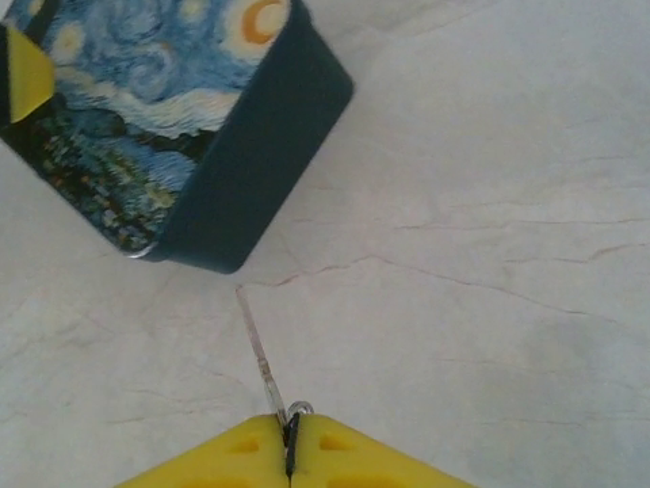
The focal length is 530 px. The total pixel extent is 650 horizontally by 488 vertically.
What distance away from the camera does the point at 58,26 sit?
258 millimetres

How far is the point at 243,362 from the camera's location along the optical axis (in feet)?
0.88

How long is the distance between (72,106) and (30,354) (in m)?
0.17

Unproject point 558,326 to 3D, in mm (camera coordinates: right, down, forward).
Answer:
(93, 33, 221)

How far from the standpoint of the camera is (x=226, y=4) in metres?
0.22

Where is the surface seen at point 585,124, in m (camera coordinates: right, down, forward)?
(0.108, -0.050, 0.230)

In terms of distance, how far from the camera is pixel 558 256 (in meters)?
0.23

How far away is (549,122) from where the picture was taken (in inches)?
9.29

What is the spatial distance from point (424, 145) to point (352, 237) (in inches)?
2.16

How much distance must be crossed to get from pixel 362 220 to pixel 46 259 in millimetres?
216

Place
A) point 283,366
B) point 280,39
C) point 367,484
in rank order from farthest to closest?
point 283,366, point 280,39, point 367,484

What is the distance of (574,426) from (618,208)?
0.09m

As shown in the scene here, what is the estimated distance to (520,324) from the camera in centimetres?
22.6

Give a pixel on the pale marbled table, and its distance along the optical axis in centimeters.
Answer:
(531,190), 23.4 centimeters

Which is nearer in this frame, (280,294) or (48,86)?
(48,86)

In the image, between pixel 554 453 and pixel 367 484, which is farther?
pixel 554 453

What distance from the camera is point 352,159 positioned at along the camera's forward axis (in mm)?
267

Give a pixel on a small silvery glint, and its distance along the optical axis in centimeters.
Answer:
(133, 247), 21.6 centimeters

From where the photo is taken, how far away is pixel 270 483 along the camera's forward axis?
6.8 cm
